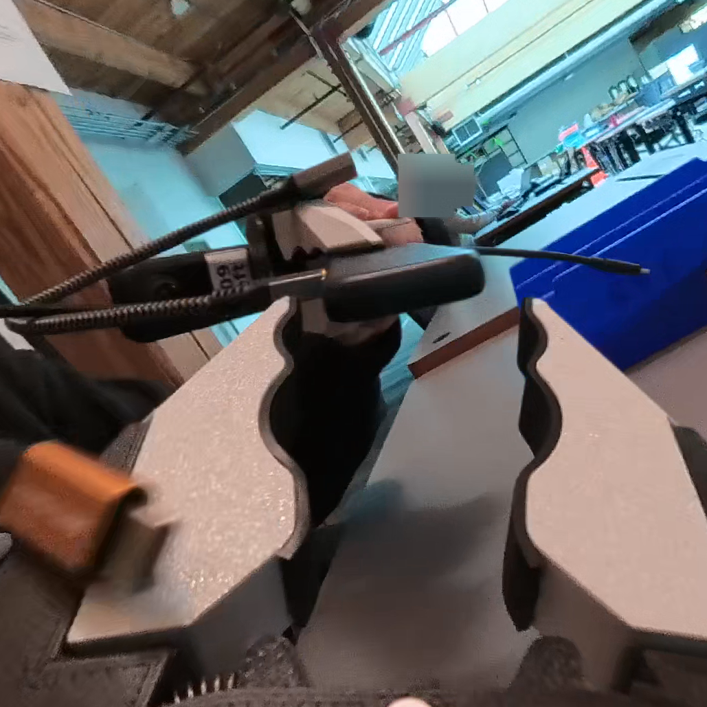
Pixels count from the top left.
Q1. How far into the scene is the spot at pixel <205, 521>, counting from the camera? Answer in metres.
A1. 0.076 m

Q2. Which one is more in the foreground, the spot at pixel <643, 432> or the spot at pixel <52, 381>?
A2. the spot at pixel <643, 432>

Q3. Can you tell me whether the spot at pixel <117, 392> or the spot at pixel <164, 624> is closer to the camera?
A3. the spot at pixel <164, 624>

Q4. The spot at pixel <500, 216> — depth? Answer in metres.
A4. 3.370 m

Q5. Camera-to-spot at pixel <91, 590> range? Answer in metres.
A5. 0.071 m

